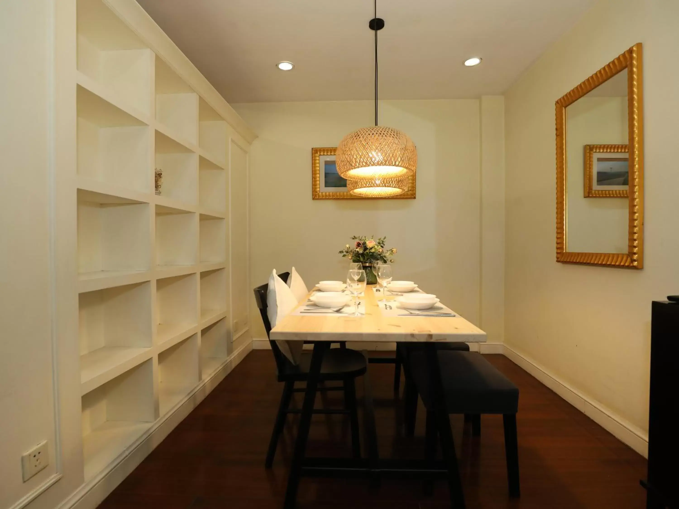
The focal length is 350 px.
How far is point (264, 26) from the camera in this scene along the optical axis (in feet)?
7.85

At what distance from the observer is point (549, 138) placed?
2.74 meters

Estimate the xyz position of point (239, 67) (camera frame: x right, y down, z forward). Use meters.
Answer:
(-0.85, -1.58, 2.96)

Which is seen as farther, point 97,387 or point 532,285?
point 532,285

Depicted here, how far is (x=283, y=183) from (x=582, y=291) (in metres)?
2.79

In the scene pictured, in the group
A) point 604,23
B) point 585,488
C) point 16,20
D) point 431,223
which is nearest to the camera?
point 16,20

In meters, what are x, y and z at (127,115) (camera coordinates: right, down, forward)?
(-1.07, -0.70, 1.77)

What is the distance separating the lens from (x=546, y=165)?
2.78 meters

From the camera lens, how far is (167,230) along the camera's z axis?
254cm

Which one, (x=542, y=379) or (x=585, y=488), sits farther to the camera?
(x=542, y=379)

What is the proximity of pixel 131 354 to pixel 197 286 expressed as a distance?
28.7 inches

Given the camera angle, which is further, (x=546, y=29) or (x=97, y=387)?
(x=546, y=29)

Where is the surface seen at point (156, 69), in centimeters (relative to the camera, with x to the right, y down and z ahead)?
(-111, -112, 211)

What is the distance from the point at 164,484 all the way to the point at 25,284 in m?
1.09

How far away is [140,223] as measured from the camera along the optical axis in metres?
1.94

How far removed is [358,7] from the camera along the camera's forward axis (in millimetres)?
2203

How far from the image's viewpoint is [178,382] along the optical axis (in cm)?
248

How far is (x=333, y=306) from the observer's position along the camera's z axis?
5.66 feet

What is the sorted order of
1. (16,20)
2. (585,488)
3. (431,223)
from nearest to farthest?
(16,20), (585,488), (431,223)

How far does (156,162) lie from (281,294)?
1.52 metres

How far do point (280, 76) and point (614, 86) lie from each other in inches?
96.5

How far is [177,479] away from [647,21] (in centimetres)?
327

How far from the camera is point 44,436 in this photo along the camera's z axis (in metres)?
1.25
